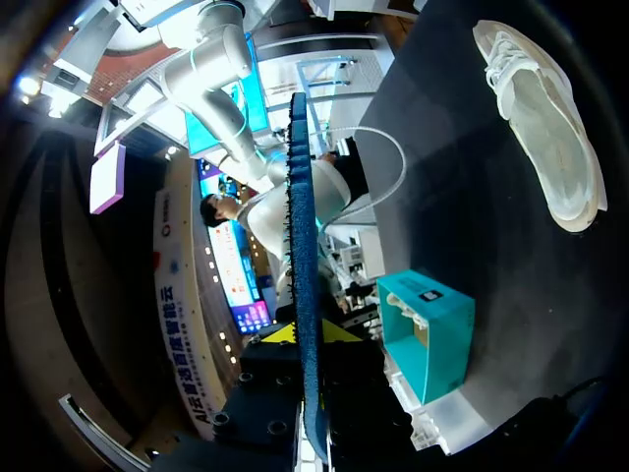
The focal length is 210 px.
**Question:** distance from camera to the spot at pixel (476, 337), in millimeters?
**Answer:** 343

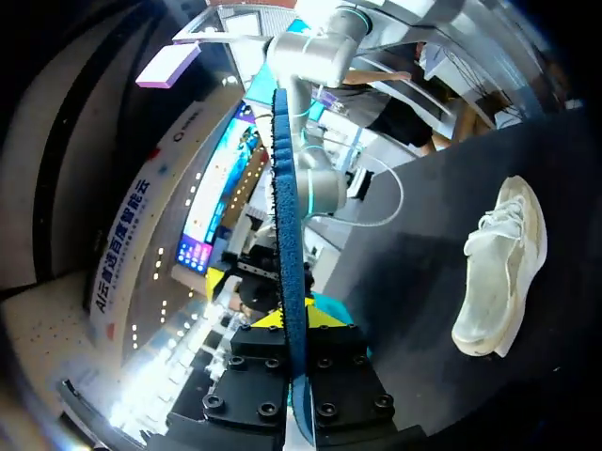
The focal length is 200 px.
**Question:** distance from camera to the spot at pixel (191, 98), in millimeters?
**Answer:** 4373

